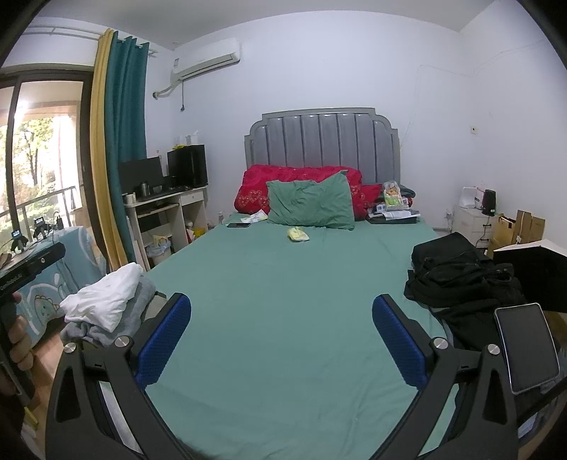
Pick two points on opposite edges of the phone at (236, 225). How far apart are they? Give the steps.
Physical span ≈ 16.6 cm
Opposite edges: (227, 225), (250, 225)
Span in the image = 250 − 227 = 23 px
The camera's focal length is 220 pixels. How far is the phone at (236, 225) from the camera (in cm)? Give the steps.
Distance = focal length × physical span ÷ span in the image = 220 × 16.6 ÷ 23 = 158.8 cm
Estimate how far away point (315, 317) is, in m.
0.576
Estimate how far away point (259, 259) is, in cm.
96.3
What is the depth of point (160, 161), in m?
2.039
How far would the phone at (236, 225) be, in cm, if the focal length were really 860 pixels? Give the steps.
Distance = focal length × physical span ÷ span in the image = 860 × 16.6 ÷ 23 = 620.7 cm
